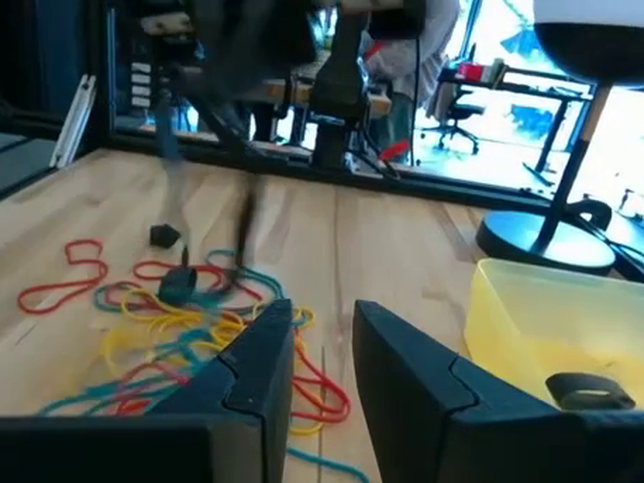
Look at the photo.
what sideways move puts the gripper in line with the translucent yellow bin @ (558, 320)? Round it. right by 22 centimeters
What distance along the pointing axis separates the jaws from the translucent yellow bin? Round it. 25 centimeters
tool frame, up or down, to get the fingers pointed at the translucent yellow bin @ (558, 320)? down
